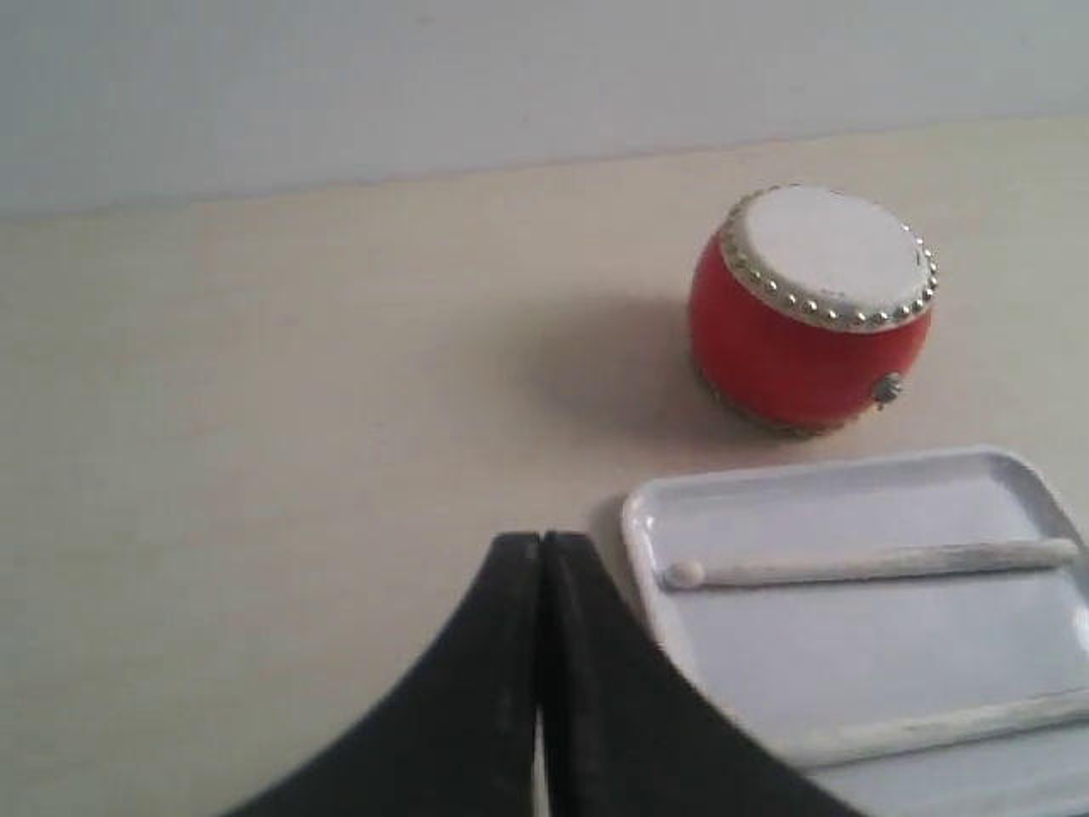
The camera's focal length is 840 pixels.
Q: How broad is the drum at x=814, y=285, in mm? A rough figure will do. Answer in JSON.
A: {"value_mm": 132}
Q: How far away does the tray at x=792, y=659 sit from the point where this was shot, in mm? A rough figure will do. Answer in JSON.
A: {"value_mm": 419}
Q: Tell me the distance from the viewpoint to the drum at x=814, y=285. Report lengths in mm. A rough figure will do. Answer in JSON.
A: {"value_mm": 452}
